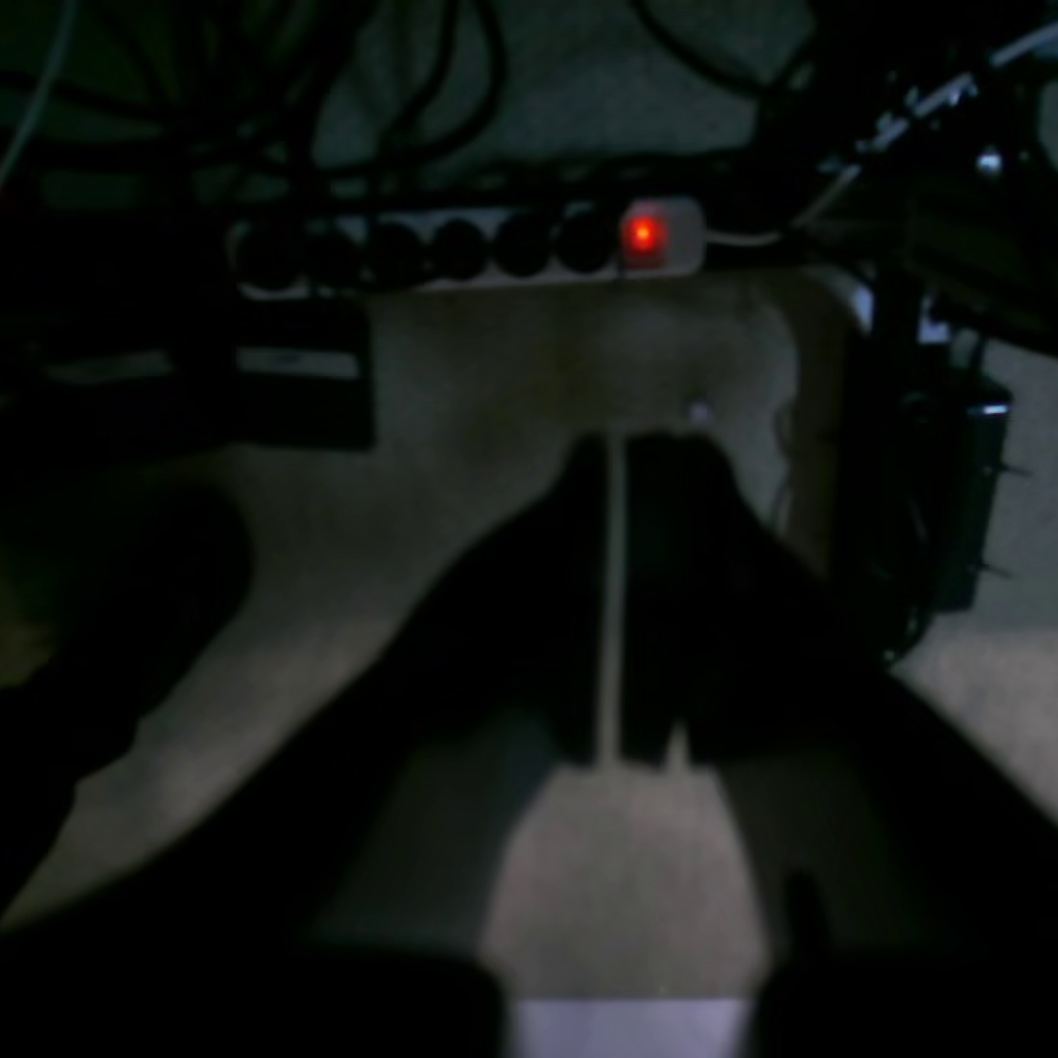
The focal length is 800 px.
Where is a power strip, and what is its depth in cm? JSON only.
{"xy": [478, 247], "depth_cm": 50.5}
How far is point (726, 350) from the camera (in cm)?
63.1
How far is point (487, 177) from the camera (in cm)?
57.0
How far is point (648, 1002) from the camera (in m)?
1.039
